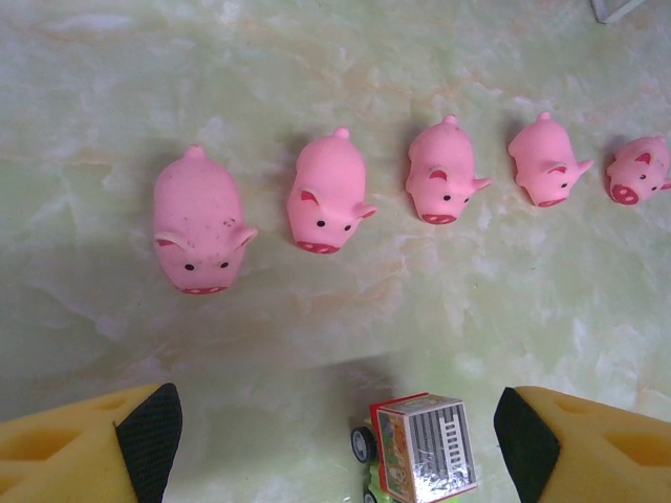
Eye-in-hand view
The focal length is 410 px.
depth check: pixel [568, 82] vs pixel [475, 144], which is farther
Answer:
It's pixel [568, 82].
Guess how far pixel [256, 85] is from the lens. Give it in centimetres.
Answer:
Roughly 18.5 centimeters from the viewpoint.
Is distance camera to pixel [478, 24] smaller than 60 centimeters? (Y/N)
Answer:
Y
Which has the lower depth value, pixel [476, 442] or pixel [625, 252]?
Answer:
That would be pixel [476, 442].
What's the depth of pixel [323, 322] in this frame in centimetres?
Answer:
It's 17.0 centimeters away.
